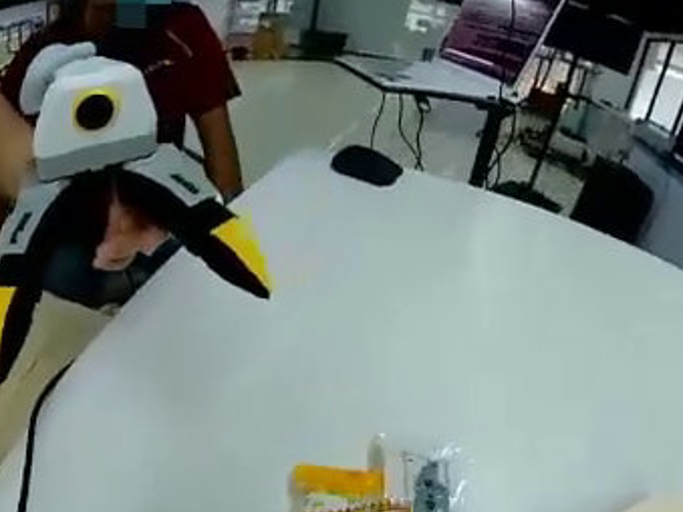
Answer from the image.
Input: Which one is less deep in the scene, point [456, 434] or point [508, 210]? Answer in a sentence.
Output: That's point [456, 434].
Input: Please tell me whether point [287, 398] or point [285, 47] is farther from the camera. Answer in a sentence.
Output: Point [285, 47] is farther.
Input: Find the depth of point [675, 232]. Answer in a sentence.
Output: It's 1.694 meters away.
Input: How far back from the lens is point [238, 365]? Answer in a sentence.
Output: I'd say 0.275 meters.
